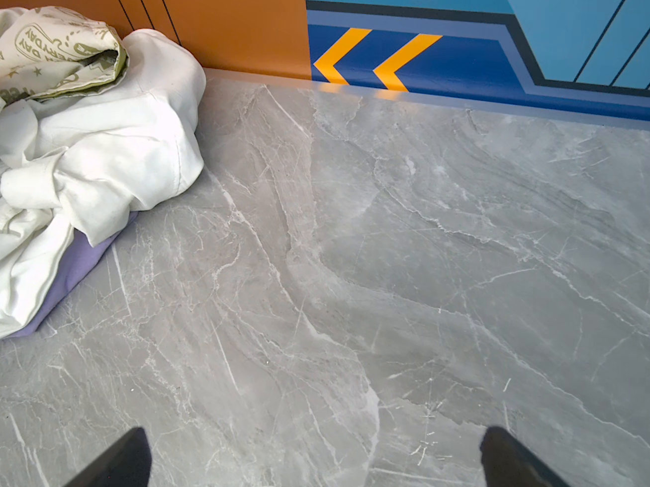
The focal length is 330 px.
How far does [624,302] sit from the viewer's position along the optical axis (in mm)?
288

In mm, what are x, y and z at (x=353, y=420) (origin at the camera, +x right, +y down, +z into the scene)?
(22, 127, 254)

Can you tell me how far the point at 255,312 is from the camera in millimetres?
300

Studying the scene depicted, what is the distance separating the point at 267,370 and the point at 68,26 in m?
0.362

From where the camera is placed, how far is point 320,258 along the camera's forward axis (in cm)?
32.4

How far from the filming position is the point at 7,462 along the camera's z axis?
25.0cm

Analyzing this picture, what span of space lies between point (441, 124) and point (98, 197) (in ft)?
1.203

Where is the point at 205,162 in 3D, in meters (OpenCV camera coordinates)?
(-0.141, -0.089, 0.394)

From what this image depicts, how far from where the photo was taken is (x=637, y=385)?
0.843ft

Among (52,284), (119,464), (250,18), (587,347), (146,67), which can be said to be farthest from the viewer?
(250,18)

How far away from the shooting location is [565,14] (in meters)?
0.354

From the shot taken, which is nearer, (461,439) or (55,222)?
(461,439)

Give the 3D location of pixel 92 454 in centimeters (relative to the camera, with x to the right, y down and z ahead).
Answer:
(-18.0, 15.4, 25.0)

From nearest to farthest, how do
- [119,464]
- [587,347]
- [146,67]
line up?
[119,464] → [587,347] → [146,67]

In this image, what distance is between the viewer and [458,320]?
28.8cm

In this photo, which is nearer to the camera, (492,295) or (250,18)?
(492,295)

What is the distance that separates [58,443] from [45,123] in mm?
260

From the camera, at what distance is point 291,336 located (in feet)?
0.944

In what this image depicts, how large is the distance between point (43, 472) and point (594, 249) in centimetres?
49.2

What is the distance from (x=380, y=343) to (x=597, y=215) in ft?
0.801

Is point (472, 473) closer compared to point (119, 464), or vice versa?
point (119, 464)

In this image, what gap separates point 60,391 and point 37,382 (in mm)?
25

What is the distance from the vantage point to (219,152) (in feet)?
1.312
